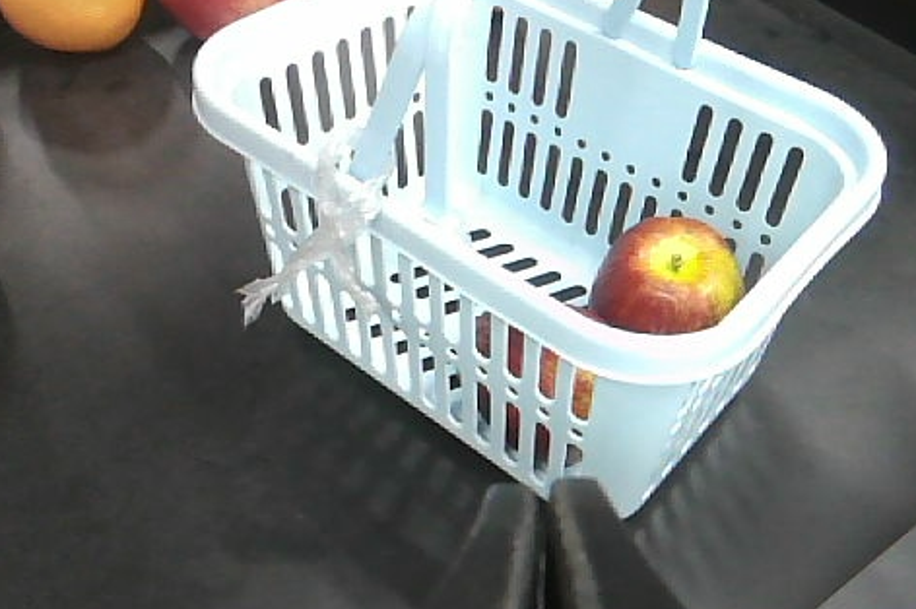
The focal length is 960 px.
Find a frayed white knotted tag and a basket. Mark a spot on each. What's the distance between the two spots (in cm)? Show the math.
Frayed white knotted tag: at (344, 210), depth ≈ 35.1 cm
Basket: at (453, 119), depth ≈ 32.3 cm
Gap across the image ≈ 5.0 cm
Depth gap = 35.1 − 32.3 = 2.8 cm
Straight-line distance = √(gap across the image² + depth gap²) = √(5.0² + 2.8²) = 5.7 cm
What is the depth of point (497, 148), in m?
0.557
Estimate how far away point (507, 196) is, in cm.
57.3
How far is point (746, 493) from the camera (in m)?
0.459
